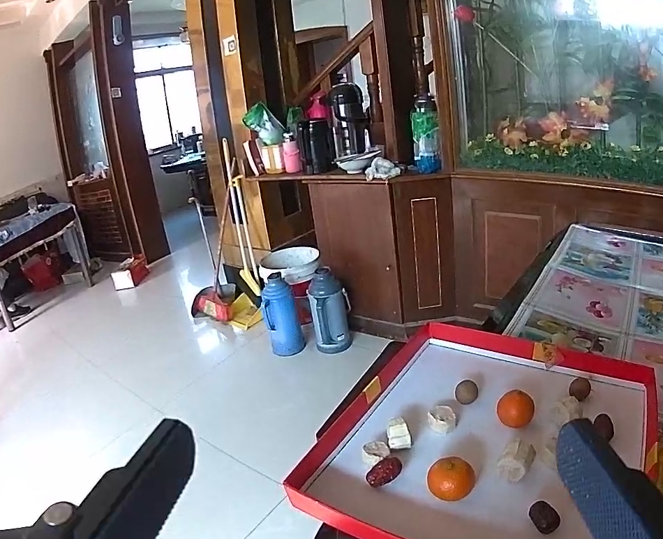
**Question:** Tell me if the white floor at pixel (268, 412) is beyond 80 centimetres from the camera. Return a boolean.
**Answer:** True

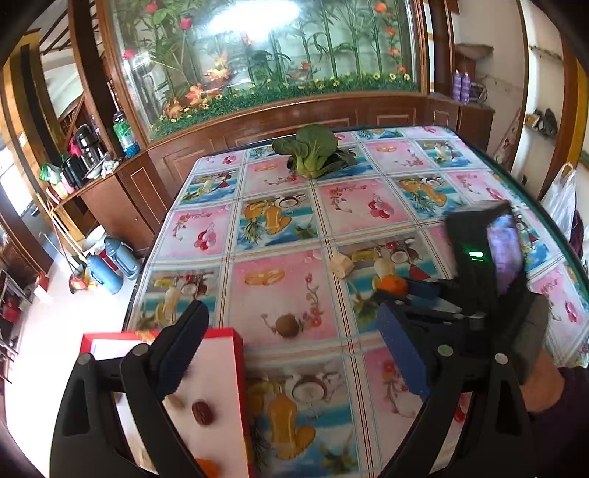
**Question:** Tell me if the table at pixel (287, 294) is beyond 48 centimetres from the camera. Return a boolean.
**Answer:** False

